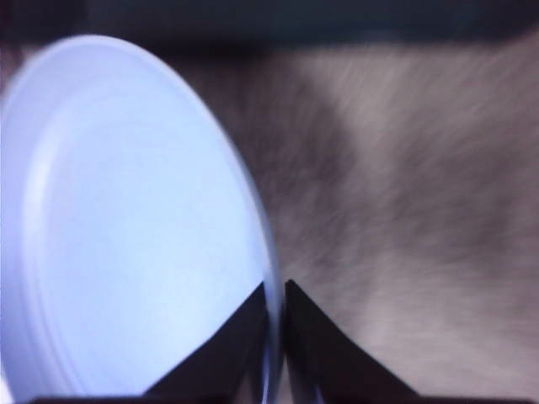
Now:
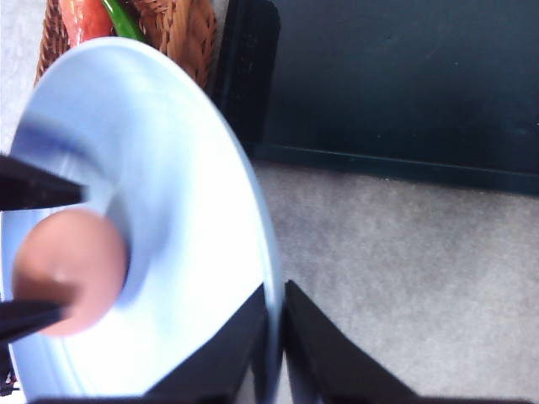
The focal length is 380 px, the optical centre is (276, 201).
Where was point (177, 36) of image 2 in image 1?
out of view
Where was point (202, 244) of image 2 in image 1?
out of view
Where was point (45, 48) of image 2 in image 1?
out of view
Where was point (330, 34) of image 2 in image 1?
out of view
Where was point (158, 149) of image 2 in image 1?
out of view
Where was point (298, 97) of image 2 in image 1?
out of view
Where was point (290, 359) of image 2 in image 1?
on the gripper
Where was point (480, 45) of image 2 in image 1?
out of view
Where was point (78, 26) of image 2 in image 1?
out of view
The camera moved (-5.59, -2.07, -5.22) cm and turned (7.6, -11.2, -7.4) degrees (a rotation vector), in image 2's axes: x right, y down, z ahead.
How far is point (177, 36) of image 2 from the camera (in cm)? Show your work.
Same point in image 1: out of view, so can't triangulate
Depth ≈ 25.2 cm
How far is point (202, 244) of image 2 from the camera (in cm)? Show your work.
Same point in image 1: out of view, so can't triangulate
Depth ≈ 14.7 cm
